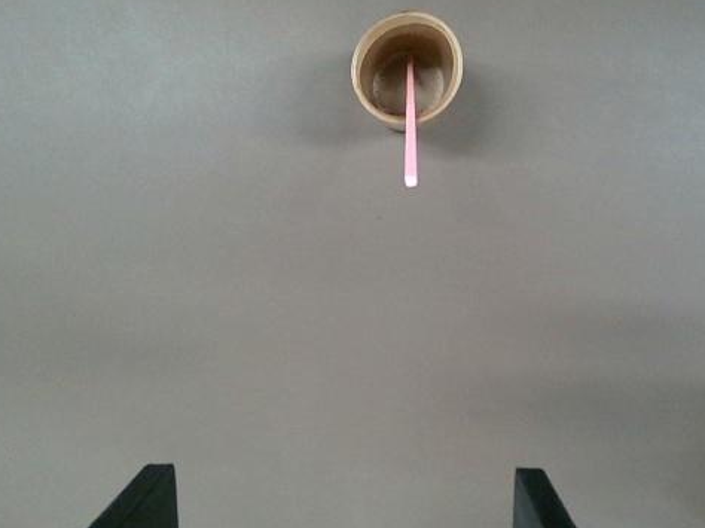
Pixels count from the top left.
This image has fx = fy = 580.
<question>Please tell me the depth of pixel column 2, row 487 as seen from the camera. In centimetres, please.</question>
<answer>67</answer>
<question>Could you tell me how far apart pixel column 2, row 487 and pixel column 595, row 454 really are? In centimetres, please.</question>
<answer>66</answer>
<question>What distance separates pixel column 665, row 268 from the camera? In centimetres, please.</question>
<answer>55</answer>
